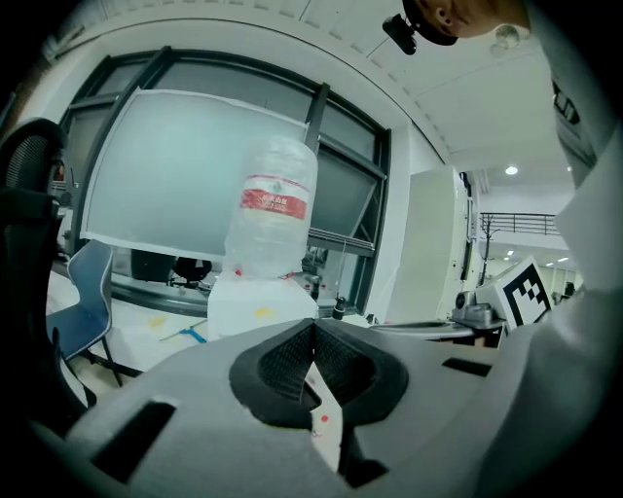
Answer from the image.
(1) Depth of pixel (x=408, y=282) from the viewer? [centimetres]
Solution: 108.5 cm.
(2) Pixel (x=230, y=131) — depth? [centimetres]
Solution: 82.7 cm.
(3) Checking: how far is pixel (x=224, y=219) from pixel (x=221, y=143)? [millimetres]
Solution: 557 mm.
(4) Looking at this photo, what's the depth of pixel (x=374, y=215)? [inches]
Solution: 57.4 in.
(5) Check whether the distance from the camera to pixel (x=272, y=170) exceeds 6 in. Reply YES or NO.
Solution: YES.
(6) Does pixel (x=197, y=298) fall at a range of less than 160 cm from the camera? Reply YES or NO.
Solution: YES.
